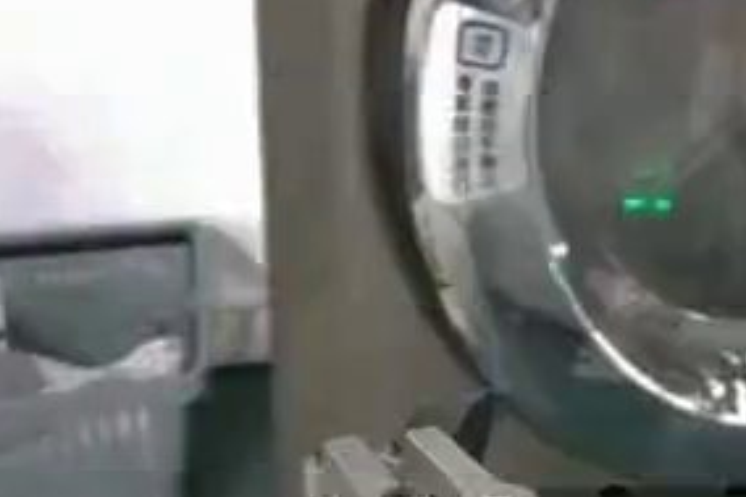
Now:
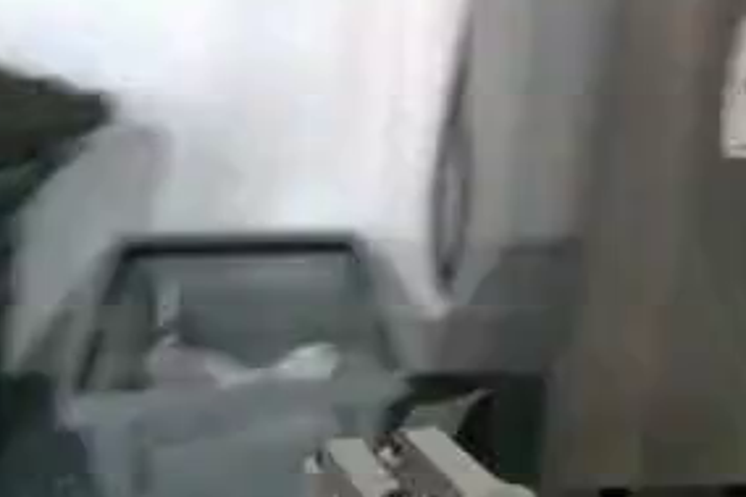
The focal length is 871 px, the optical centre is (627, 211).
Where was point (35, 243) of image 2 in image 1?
out of view
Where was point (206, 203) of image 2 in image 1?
[33, 201]
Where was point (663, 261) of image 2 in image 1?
[352, 264]
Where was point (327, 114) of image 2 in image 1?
[152, 102]
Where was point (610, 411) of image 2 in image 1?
[321, 417]
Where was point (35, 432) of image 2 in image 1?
out of view
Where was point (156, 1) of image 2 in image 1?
out of view
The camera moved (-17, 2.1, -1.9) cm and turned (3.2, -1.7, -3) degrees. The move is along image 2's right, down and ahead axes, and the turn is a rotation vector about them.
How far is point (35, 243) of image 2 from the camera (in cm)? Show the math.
Match in image 1: out of view, so can't triangulate
Depth ≈ 110.1 cm
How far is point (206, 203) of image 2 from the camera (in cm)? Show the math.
Match in image 1: (33, 201)
Lens distortion: small
Without the rotation = (33, 201) rotated by (-3.2, 1.7, 3) degrees = (70, 220)
Shift in x = 70 − 206 = -136 px
Pixels from centre = 70 − 627 = -557 px
Depth = (focal length × move right − pixels from centre × move ahead) ÷ shift = (871 × (-17) − (-557) × (-1.9)) ÷ (-136) = (-14807 − 1058.3) ÷ (-136) = -15865.3 ÷ (-136) = 116.7 cm
